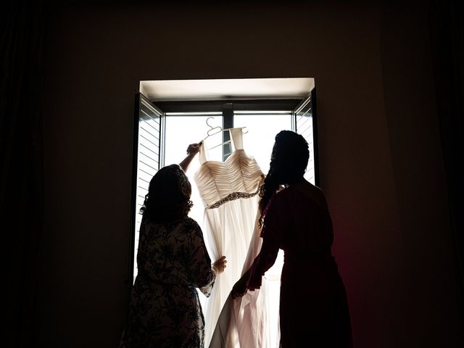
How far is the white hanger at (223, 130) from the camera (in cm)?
262.0
